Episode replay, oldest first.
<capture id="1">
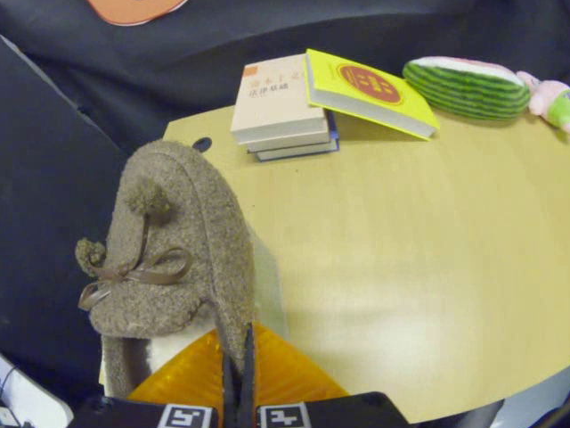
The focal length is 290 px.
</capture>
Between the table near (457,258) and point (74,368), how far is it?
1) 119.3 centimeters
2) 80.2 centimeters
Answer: 1) 119.3 centimeters
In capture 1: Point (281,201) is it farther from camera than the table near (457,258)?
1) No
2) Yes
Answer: 2) Yes
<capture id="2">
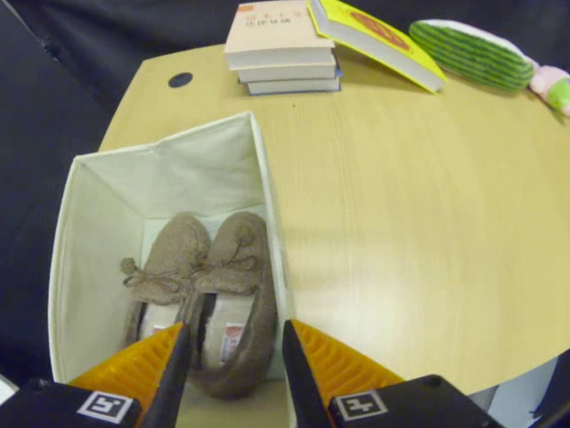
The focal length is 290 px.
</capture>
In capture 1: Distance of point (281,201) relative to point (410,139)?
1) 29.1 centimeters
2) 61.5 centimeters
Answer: 1) 29.1 centimeters
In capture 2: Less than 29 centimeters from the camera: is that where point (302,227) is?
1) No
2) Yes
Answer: 1) No
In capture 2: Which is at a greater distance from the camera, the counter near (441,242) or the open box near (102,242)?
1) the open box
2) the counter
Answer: 2) the counter
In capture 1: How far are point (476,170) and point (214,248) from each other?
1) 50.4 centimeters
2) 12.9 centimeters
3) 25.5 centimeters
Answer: 1) 50.4 centimeters
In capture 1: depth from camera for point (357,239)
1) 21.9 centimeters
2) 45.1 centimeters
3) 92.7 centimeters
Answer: 2) 45.1 centimeters
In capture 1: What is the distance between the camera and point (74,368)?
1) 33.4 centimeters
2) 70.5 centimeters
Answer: 2) 70.5 centimeters
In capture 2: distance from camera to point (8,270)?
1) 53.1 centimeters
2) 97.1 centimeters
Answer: 1) 53.1 centimeters
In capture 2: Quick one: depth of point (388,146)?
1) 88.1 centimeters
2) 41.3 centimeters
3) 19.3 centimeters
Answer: 2) 41.3 centimeters
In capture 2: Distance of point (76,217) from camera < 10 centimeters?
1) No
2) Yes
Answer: 1) No
